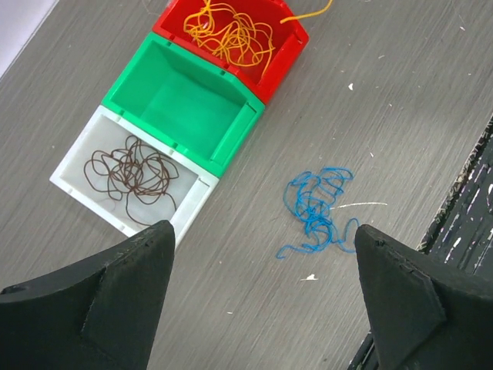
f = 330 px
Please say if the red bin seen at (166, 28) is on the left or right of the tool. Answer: left
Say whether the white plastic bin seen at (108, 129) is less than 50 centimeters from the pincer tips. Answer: yes
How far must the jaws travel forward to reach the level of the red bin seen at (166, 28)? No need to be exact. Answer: around 38 centimeters
